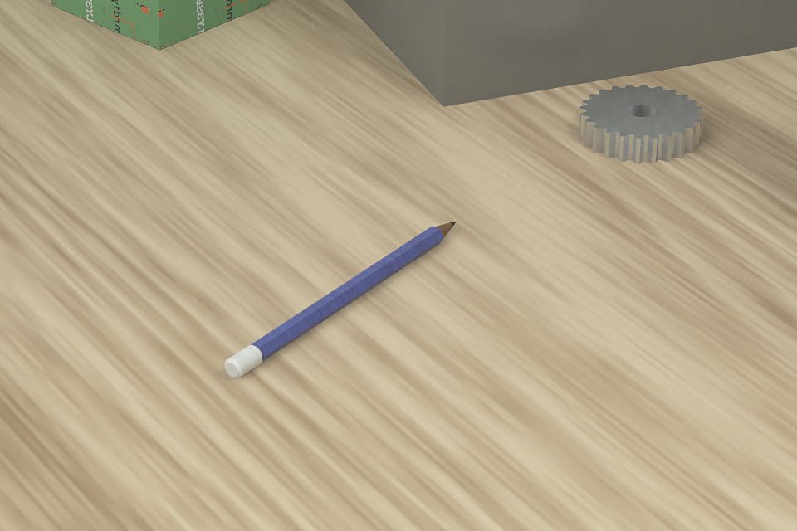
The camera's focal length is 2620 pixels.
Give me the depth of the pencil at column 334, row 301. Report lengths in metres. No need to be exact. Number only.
0.94
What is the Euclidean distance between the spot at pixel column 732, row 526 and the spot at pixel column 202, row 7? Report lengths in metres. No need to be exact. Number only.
0.42
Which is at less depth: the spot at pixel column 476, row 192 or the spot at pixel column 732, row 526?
spot at pixel column 732, row 526
